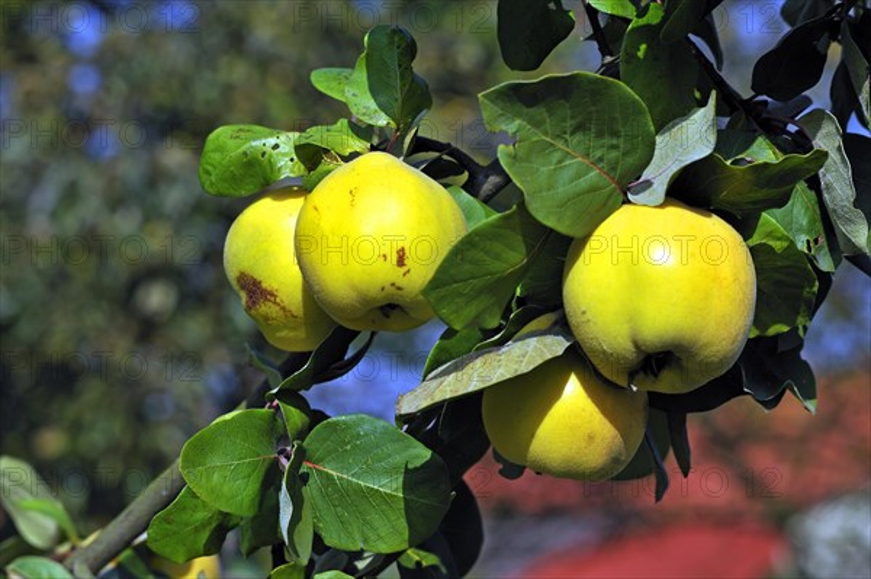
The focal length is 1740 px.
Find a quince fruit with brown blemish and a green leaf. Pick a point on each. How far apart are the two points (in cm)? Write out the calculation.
Quince fruit with brown blemish: pixel (376, 241), depth ≈ 77.8 cm
Green leaf: pixel (487, 369), depth ≈ 75.3 cm
Offset across the image ≈ 7.4 cm
Depth offset = 77.8 - 75.3 = 2.5 cm
Straight-line distance = √(offset across the image² + depth offset²) = √(7.4² + 2.5²) = 7.8 cm
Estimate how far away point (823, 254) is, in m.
0.818
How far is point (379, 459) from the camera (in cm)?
82.4
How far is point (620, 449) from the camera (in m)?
0.809
